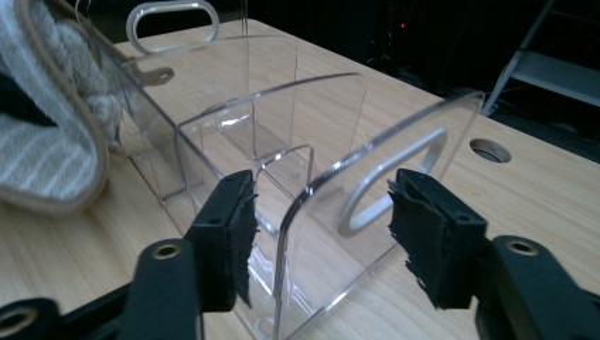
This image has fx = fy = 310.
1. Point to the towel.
(44, 149)
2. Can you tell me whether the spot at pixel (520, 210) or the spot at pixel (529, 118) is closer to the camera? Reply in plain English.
Looks like the spot at pixel (520, 210).
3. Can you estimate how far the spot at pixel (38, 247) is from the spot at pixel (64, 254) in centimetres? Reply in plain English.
Best guess: 2.1cm.
